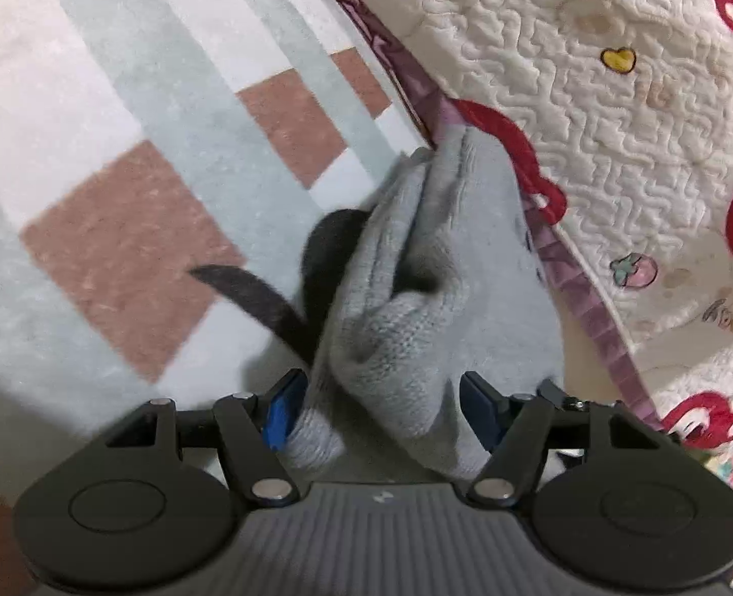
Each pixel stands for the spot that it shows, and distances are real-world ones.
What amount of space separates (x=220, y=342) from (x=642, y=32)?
0.462 m

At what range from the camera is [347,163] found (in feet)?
0.781

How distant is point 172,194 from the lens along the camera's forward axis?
128mm

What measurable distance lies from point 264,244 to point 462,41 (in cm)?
31.7

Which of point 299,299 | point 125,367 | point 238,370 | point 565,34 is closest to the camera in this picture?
point 125,367

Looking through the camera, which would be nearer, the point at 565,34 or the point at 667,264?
the point at 565,34

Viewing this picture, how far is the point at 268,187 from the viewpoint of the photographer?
174 mm

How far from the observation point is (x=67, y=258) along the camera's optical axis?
0.296ft

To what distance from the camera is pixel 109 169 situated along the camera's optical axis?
0.107 m

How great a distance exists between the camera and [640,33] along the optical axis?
0.784 ft

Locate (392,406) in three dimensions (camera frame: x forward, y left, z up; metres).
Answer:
(0.122, -0.009, -0.036)

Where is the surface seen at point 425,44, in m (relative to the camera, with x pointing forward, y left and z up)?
(0.328, -0.059, 0.264)

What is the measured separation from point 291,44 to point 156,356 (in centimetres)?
22.5

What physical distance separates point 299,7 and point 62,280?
10.92 inches

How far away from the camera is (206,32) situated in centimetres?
15.4

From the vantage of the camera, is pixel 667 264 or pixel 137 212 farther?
pixel 667 264

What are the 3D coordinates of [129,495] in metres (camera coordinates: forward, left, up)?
(0.053, 0.044, -0.037)

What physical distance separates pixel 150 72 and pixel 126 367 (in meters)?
0.124

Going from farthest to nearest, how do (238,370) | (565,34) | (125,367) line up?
(565,34), (238,370), (125,367)

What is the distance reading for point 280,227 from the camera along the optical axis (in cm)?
17.5

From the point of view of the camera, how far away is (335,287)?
19.7cm

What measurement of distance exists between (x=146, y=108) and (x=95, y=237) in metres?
0.062

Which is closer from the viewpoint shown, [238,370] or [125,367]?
[125,367]
